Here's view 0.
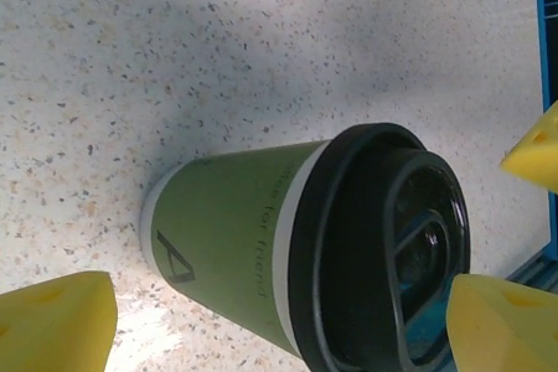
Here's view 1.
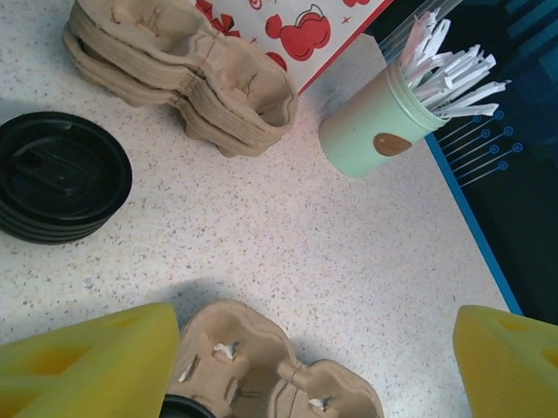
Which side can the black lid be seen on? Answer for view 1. left
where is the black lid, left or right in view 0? right
